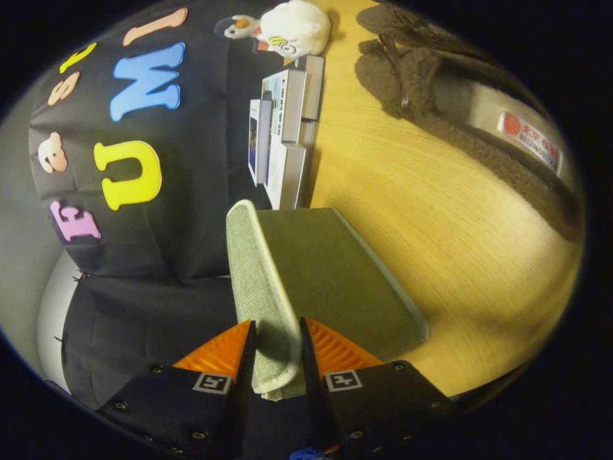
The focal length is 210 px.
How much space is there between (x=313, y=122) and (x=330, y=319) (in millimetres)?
358

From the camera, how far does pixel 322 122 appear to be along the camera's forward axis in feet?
1.07

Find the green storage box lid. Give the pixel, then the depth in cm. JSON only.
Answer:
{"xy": [311, 280], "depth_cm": 19.9}

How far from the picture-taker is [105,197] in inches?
23.18

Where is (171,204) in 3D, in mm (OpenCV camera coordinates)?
(-557, -128, 739)

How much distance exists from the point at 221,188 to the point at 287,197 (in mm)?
487

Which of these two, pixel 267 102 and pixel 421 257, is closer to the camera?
pixel 421 257

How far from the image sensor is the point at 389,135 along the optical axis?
20.6 centimetres

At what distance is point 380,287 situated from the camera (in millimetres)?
209

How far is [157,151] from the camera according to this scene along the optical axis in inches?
22.84

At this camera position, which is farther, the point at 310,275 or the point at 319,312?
the point at 310,275

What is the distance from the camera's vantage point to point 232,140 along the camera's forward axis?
2.156ft

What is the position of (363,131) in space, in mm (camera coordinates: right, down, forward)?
(80, -149, 246)

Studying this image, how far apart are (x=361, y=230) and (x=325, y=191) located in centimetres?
12.3

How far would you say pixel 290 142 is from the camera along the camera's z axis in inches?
13.86

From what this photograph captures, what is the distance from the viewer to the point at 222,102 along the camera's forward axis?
54.8 cm

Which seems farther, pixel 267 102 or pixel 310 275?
pixel 267 102

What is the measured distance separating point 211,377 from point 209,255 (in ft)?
3.35
